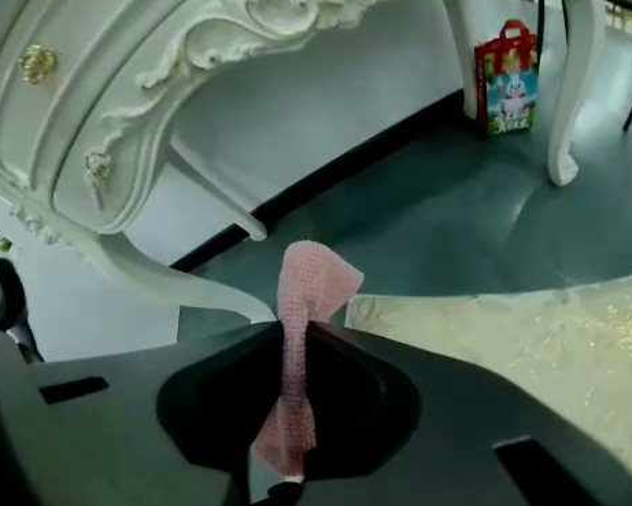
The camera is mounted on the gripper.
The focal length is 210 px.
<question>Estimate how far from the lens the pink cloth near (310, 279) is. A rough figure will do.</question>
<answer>0.11 meters</answer>
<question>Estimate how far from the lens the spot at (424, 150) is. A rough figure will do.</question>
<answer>0.63 meters</answer>
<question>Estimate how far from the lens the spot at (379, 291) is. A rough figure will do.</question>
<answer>0.56 meters</answer>
